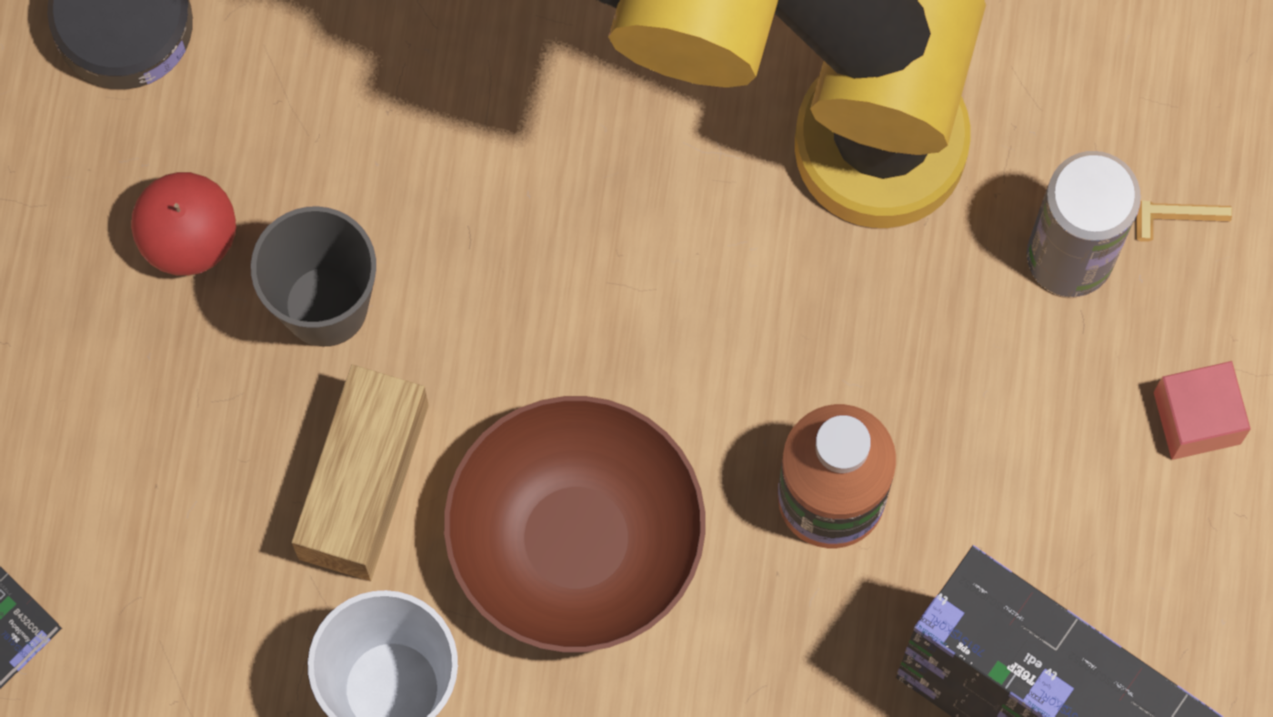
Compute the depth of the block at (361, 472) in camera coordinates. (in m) 2.30
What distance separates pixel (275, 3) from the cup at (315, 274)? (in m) 0.18
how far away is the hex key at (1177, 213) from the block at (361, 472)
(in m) 0.51
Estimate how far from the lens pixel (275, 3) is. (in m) 2.43
